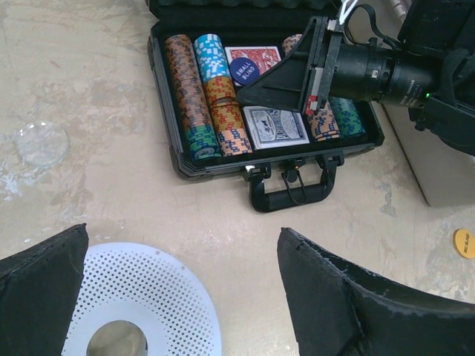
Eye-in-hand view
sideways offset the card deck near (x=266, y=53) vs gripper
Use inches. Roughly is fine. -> Right 4 in
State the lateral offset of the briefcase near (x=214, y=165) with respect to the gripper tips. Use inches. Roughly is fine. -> Right 1 in
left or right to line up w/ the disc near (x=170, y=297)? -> Left
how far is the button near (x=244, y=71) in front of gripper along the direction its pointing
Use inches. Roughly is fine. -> 14 in
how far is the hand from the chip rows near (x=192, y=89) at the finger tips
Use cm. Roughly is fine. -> 30 cm
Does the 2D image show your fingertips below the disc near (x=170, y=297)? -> No
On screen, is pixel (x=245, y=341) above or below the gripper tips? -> Below
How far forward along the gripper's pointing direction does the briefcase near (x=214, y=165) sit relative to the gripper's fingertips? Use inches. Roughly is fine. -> 8 in
